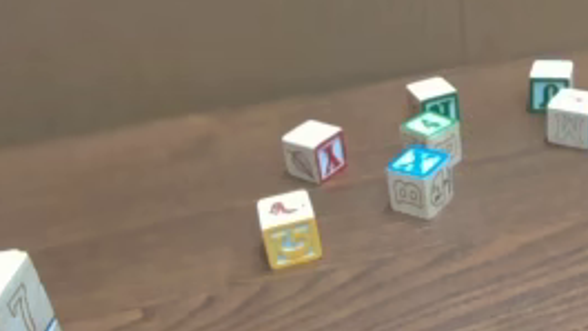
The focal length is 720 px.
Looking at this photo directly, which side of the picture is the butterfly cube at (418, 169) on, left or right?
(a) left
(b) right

b

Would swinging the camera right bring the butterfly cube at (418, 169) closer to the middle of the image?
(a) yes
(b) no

a

